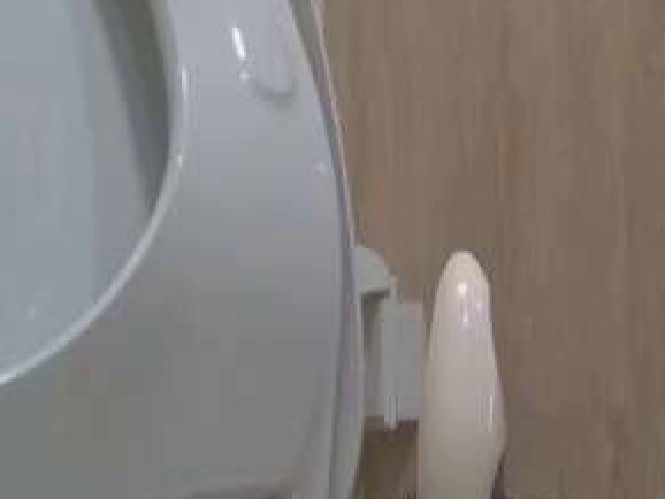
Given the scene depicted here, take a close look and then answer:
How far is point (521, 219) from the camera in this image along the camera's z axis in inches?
25.99

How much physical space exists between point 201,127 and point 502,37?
0.431 m

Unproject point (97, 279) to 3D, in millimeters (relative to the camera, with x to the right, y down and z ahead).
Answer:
(-108, 11, 362)

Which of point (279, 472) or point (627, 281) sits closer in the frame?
point (279, 472)

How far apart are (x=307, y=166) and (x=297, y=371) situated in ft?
0.261

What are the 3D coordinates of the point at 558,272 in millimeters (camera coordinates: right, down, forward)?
(196, 14, 624)

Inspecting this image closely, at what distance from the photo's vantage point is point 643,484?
55.4 centimetres

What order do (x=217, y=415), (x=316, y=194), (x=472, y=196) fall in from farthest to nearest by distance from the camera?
(x=472, y=196)
(x=316, y=194)
(x=217, y=415)

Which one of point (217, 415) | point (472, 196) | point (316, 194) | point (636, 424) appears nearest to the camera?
point (217, 415)

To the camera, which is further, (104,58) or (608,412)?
(608,412)

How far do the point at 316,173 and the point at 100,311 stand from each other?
119 mm

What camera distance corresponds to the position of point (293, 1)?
41.7cm

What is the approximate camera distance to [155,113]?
38.3cm

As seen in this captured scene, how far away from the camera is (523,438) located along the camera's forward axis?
2.129ft

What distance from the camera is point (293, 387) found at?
32.7 cm

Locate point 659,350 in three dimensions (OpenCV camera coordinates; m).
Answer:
(0.254, 0.058, 0.547)

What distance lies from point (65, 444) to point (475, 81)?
53.0cm

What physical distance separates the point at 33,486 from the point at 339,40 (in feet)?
2.229

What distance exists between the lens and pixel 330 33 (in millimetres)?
912

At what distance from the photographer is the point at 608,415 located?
578mm

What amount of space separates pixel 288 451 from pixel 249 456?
0.061ft

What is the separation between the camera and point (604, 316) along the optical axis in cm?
58.7

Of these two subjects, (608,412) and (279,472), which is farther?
(608,412)
